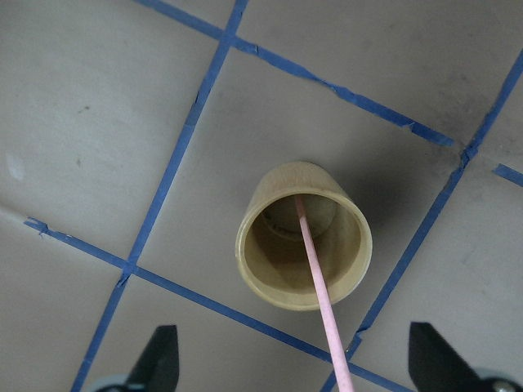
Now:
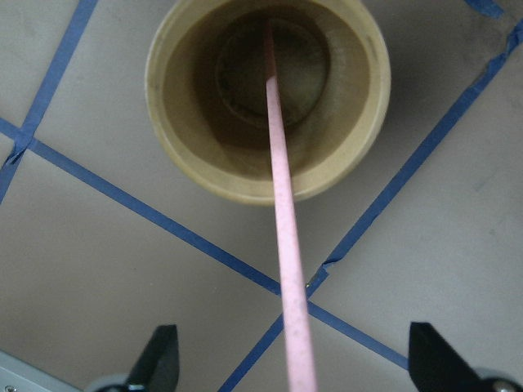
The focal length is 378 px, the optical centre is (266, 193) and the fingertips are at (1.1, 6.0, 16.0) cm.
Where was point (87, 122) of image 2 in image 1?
[172, 251]
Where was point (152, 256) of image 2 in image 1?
[225, 340]
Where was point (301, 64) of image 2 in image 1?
[318, 199]
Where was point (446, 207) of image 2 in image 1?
[443, 278]
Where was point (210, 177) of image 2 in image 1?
[274, 296]
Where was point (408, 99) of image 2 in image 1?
[398, 204]
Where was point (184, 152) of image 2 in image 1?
[259, 284]
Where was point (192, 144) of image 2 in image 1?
[261, 275]
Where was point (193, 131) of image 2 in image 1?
[259, 265]
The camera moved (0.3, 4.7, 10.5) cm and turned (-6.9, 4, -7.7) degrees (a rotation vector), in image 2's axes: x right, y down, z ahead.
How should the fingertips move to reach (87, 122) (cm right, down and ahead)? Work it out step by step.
Same point in image 1: (172, 251)
Lens distortion: small
Without the rotation = (172, 251) rotated by (6.9, -4, 7.7) degrees = (140, 191)
Shift in y = 191 - 122 = 69 px
Pixels from centre = 191 - 193 = -2 px
Depth = (focal length * move down - pixels from centre * move ahead) / shift = (378 * 4.7 - (-2) * 10.5) / 69 = (1776.6 - (-21)) / 69 = 1797.6 / 69 = 26.1 cm
Right of the camera = (x - centre x) * depth / focal length = (87 - 266) * 26.1 / 378 = -12.4 cm
Down from the camera = (y - centre y) * depth / focal length = (122 - 193) * 26.1 / 378 = -4.9 cm
From the fingertips = (right, down, depth) - fingertips = (-12.4, -4.9, 26.1) - (1.1, 6.0, 16.0) = (-13.5, -10.9, 10.1) cm
Is that point where the fingertips would close? no
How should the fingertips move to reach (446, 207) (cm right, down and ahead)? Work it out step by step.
Same point in image 1: (443, 278)
Lens distortion: small
Without the rotation = (443, 278) rotated by (6.9, -4, 7.7) degrees = (399, 250)
Shift in x = 399 - 446 = -47 px
Pixels from centre = 399 - 266 = 133 px
Depth = (focal length * move right - pixels from centre * move ahead) / shift = (378 * 0.3 - 133 * 10.5) / (-47) = (113.4 - 1396.5) / (-47) = -1283.1 / (-47) = 27.3 cm
Right of the camera = (x - centre x) * depth / focal length = (446 - 266) * 27.3 / 378 = 13.0 cm
Down from the camera = (y - centre y) * depth / focal length = (207 - 193) * 27.3 / 378 = 1.0 cm
From the fingertips = (right, down, depth) - fingertips = (13.0, 1.0, 27.3) - (1.1, 6.0, 16.0) = (11.9, -5.0, 11.3) cm
Is that point where the fingertips would close? no
